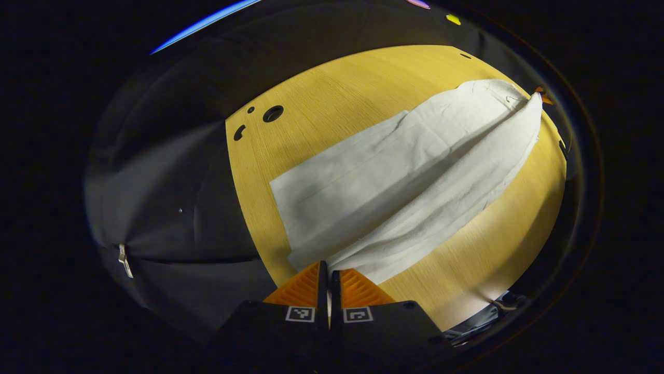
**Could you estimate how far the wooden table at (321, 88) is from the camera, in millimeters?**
316 millimeters

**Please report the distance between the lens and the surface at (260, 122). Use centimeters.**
33.8 centimeters

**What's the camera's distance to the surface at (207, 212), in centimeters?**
42.2 centimeters

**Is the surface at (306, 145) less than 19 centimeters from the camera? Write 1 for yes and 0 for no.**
0

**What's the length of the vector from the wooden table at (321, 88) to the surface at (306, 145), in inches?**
7.3 inches

